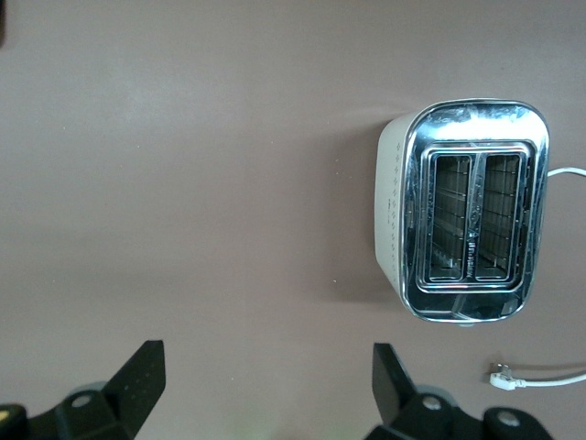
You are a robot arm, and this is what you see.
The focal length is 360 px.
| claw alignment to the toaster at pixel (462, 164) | right 19.6 centimeters; up 9.5 centimeters |
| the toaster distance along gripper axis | 23.3 centimeters |
